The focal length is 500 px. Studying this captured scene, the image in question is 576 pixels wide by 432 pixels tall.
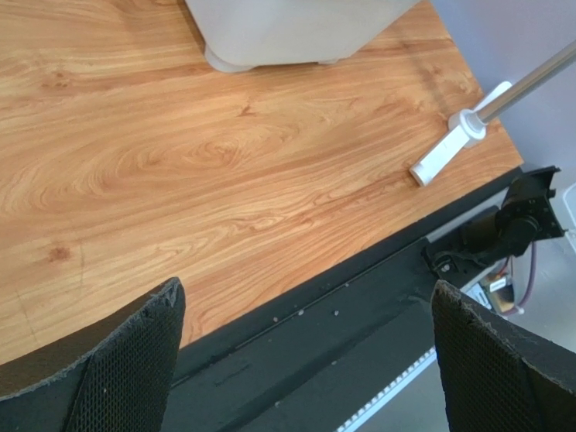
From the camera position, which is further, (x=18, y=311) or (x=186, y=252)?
(x=186, y=252)

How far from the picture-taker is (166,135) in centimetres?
51.9

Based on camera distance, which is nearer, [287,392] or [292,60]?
[287,392]

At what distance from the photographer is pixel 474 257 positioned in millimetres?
660

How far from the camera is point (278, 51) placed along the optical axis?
0.575 metres

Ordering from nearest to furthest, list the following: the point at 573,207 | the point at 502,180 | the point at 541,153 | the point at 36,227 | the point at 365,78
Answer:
1. the point at 36,227
2. the point at 573,207
3. the point at 365,78
4. the point at 502,180
5. the point at 541,153

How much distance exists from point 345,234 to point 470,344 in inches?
19.06

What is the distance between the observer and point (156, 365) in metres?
0.121

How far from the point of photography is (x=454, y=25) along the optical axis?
3.052 ft

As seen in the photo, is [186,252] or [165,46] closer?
[186,252]

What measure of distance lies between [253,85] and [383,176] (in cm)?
20.6

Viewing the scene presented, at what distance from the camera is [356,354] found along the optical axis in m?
0.530

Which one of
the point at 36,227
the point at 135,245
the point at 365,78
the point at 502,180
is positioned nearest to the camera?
the point at 36,227

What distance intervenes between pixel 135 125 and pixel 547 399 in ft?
1.597

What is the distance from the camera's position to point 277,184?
56.9 cm

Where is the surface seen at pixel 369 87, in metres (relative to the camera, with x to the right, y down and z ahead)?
(0.118, -0.184, 0.722)

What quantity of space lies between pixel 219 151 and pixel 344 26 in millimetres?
202

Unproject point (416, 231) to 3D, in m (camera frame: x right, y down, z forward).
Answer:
(0.171, 0.021, 0.661)

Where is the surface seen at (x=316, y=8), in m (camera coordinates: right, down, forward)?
(0.028, -0.205, 0.498)

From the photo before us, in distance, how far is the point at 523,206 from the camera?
22.52 inches

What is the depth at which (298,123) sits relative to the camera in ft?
2.036

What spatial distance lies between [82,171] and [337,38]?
326 millimetres

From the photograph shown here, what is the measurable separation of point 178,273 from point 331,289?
174mm
